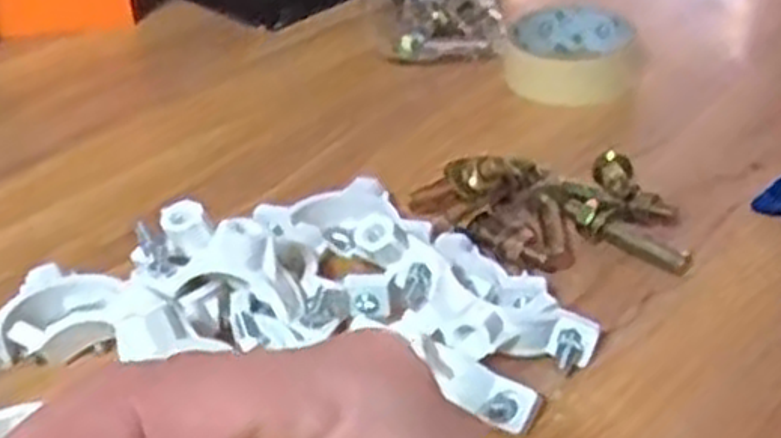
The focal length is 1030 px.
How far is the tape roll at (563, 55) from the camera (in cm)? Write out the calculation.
Edges: (503, 56), (640, 56)
True size ≈ 8.7 cm
Apparent size = 640 - 503 = 137 px
Depth = focal length · true size / apparent size = 1030 · 8.7 / 137 = 65.4 cm
